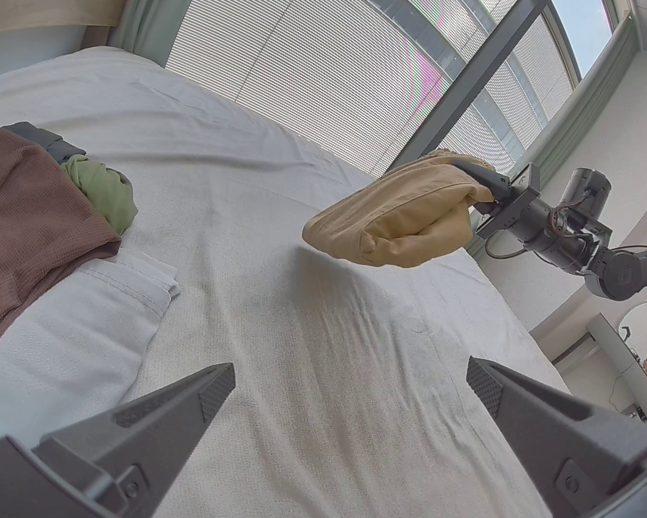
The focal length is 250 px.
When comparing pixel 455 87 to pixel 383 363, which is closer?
pixel 383 363

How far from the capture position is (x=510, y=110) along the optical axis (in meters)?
1.18

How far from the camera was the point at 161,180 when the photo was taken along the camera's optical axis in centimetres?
34.7

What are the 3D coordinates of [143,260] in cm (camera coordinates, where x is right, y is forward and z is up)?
(-18.8, 23.2, -0.4)

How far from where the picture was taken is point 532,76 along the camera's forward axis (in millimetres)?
1022

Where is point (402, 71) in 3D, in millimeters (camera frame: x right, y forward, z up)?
(395, 1043, 964)

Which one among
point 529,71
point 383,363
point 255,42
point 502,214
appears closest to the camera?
point 502,214

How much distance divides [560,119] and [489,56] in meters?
0.80

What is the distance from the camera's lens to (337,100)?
1.10m

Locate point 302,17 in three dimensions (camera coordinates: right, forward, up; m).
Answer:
(-0.117, 0.796, 1.030)

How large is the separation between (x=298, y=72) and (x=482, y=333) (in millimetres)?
1255

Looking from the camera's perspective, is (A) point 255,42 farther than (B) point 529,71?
No

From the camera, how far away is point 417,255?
22.2 centimetres

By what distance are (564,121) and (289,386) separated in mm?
2248

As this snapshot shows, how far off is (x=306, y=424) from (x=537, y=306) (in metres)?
2.04

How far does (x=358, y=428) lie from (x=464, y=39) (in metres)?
1.71

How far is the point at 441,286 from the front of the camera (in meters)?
0.67

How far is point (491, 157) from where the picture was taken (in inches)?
55.27

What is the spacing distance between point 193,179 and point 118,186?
17.7cm

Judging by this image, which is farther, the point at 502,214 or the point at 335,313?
the point at 335,313

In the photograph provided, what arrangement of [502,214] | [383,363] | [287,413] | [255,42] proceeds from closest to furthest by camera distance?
[287,413] → [502,214] → [383,363] → [255,42]

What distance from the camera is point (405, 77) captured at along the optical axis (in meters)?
1.07

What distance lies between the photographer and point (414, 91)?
3.705 feet
